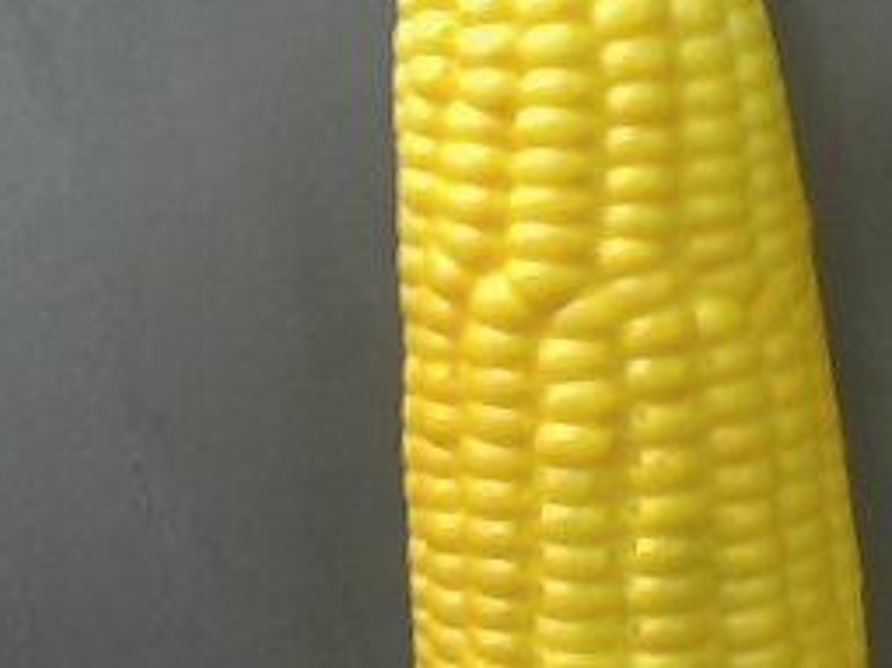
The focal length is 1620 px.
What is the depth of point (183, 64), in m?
0.193
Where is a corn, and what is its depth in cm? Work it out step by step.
Pixel: (624, 463)
Edges: (406, 364), (824, 336)
Span in pixels = √((824 − 406)² + (364 − 336)²) = 419 px
True span ≈ 4.3 cm
Depth = focal length × true span ÷ span in pixels = 1620 × 4.3 ÷ 419 = 16.6 cm
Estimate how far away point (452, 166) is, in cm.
15.7
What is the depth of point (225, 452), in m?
0.201
